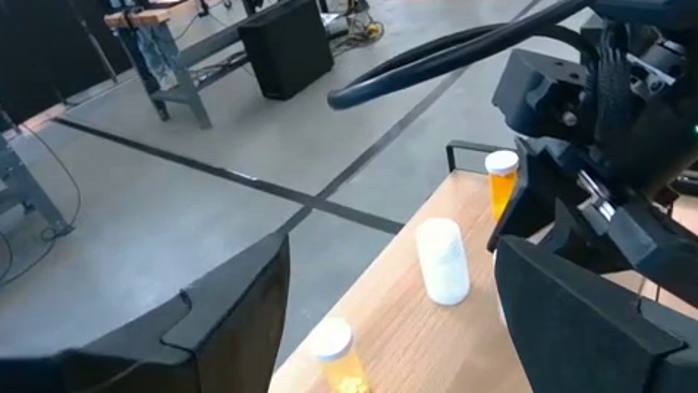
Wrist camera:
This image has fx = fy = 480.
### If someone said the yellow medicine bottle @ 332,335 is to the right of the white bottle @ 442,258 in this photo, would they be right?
no

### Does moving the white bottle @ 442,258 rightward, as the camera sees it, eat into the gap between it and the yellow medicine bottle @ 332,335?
no

